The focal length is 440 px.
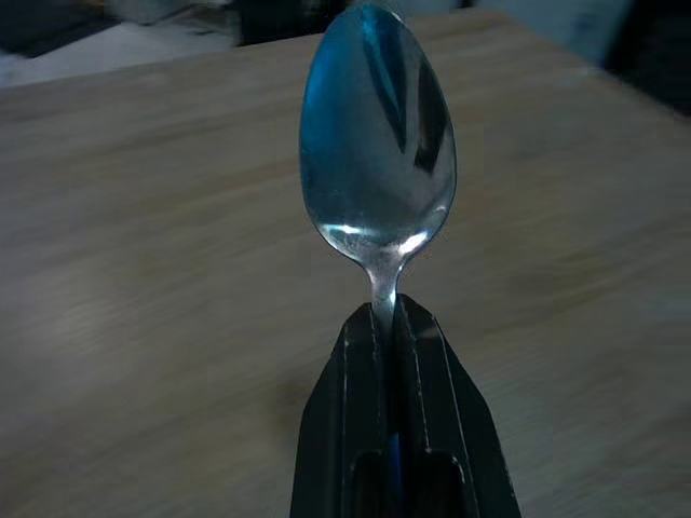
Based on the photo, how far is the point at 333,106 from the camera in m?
0.114

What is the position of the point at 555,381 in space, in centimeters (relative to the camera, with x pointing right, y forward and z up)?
(10.5, 23.1, -6.3)

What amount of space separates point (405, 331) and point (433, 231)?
0.110ft

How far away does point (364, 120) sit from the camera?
4.38 inches

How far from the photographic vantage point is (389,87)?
111 millimetres

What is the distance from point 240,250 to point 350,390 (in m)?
0.220

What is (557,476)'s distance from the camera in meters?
0.201

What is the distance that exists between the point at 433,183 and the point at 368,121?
0.023 m

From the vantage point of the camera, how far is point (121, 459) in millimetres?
196

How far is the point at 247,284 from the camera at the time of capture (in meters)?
0.264

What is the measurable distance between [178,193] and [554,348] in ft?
0.865

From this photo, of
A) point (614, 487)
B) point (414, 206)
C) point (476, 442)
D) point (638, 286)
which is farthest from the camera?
point (638, 286)

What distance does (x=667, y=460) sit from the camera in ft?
0.682

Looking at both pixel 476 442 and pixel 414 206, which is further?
pixel 414 206

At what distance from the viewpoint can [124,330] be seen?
24.0 cm

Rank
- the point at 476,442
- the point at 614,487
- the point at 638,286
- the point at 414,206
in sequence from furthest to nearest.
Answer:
the point at 638,286
the point at 614,487
the point at 414,206
the point at 476,442

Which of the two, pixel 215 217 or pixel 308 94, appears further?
pixel 215 217

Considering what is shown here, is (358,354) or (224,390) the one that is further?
(224,390)

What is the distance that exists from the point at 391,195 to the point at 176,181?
0.256 meters

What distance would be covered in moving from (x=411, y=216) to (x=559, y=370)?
0.169 m

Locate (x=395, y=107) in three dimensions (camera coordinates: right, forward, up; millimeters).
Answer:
(11, 111, 38)

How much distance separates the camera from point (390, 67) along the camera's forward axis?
11.1 cm

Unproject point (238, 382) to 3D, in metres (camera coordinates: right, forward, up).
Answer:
(-0.058, 0.220, -0.061)
